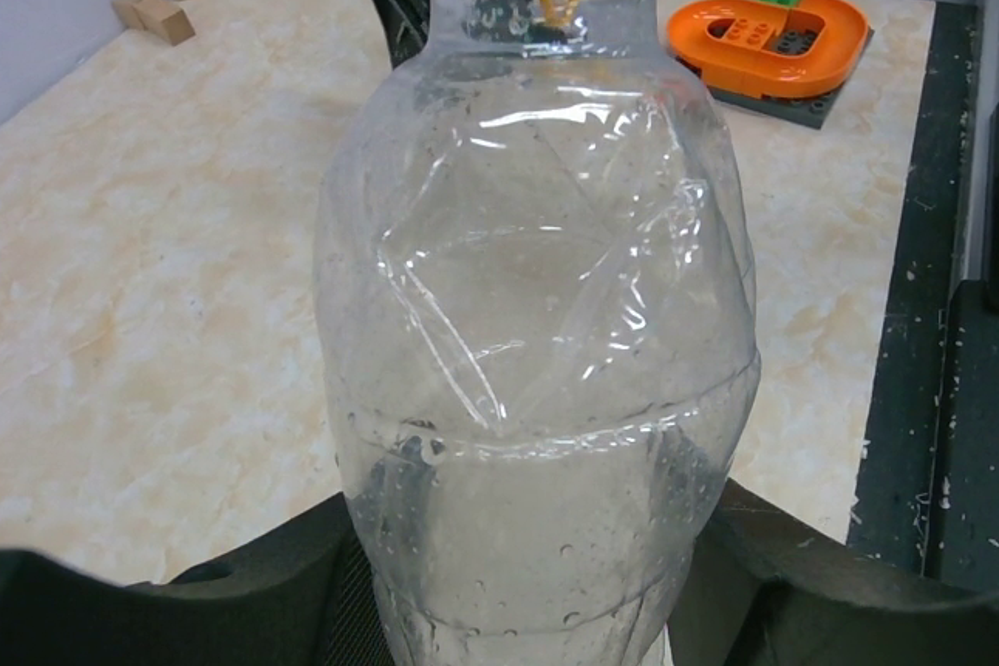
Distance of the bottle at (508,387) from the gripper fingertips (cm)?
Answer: 7.9 cm
